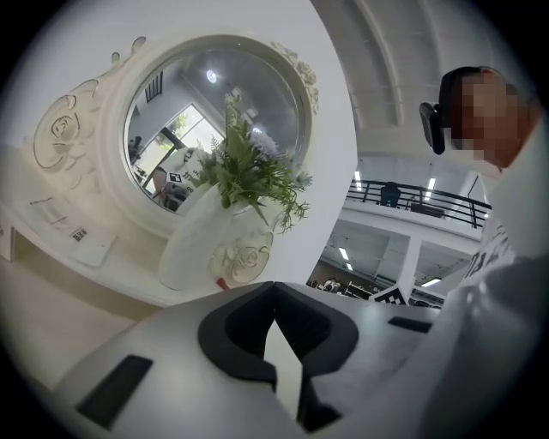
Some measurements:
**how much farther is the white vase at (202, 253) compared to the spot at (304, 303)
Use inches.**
4.8 in

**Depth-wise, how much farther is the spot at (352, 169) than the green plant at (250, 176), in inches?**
27.6 in

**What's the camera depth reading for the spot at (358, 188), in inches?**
119.1 in

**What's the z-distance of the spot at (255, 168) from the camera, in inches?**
7.5 in

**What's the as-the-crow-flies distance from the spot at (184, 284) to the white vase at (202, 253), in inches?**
2.6 in

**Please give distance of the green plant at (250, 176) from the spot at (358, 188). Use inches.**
146.2 in

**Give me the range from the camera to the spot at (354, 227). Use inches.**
110.1 in

